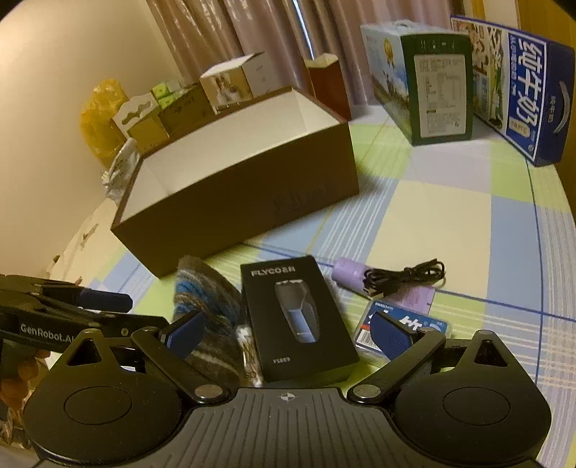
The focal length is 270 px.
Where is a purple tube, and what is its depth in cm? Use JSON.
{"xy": [346, 272], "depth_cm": 27.8}
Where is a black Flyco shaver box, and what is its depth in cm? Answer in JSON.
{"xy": [305, 346], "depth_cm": 20.7}
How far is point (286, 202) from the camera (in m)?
0.36
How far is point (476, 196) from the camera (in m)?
0.31
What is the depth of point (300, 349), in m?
0.20
